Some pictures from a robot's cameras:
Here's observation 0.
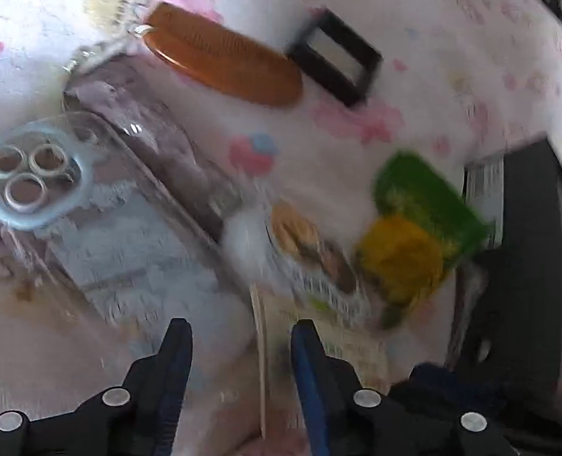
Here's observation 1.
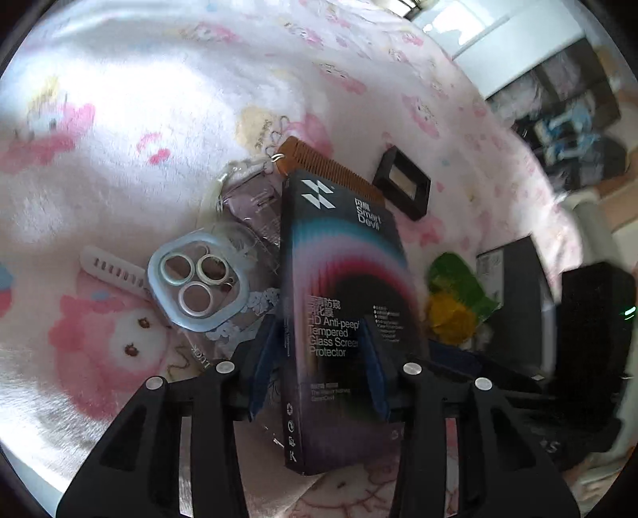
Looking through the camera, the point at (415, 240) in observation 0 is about 0.232 m away.
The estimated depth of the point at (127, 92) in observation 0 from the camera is 0.168 m.
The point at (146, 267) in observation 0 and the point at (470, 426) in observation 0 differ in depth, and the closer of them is the point at (470, 426) in observation 0.
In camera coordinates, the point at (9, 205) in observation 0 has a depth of 0.111 m.
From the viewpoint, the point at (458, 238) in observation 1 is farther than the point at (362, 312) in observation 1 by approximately 0.160 m.
